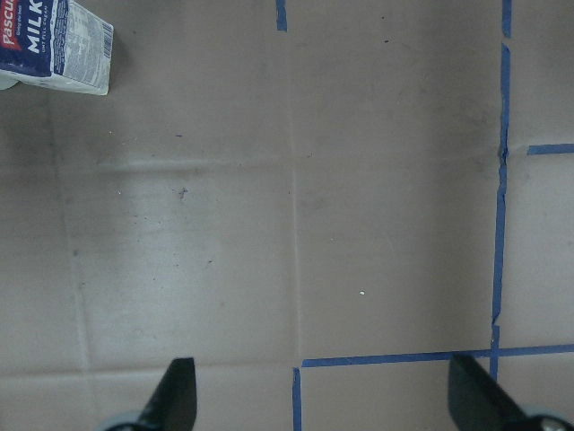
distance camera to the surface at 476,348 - 50 centimetres
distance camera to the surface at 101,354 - 49 centimetres
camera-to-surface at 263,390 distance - 50 centimetres
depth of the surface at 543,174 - 47 centimetres
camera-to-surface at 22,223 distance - 46 centimetres
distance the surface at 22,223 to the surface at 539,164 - 58 centimetres
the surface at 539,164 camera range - 46 centimetres
